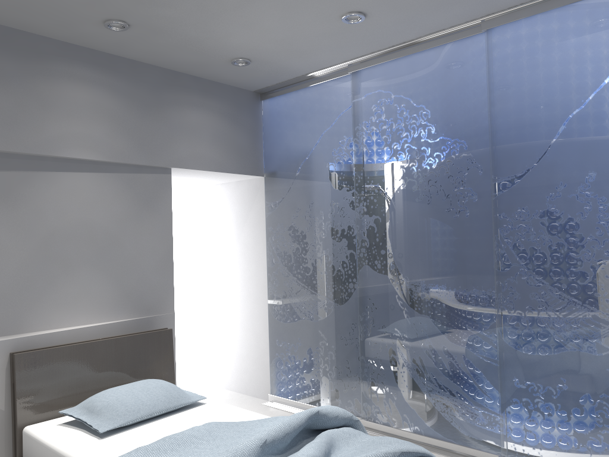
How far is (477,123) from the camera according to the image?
130 inches

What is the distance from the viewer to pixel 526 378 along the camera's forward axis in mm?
3083

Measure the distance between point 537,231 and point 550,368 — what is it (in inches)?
30.7

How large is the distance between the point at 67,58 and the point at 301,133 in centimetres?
182

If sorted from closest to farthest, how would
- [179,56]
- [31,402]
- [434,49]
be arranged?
[31,402]
[434,49]
[179,56]

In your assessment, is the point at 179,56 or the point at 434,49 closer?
the point at 434,49

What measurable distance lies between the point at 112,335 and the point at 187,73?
2.05 m

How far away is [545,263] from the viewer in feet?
9.86

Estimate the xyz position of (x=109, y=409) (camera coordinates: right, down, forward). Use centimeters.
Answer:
(-106, 98, 288)

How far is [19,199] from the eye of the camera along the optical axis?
3.23 meters

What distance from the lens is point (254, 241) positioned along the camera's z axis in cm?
482

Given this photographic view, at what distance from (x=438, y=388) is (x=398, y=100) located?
6.50ft

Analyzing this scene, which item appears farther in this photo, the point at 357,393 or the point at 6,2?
the point at 357,393

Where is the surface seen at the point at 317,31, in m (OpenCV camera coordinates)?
(0.08, -1.26, 3.37)

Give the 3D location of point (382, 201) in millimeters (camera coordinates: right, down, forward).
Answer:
(563, -195, 3800)

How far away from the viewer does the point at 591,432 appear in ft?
9.34

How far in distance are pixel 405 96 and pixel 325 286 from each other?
5.16 ft

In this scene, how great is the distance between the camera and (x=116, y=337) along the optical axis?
3425 millimetres

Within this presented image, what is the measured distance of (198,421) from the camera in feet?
9.66

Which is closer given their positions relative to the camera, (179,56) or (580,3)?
(580,3)

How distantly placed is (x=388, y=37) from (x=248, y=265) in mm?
2370

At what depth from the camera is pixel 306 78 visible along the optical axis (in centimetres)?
432

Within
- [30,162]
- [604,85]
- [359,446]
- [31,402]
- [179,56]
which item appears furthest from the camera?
[179,56]
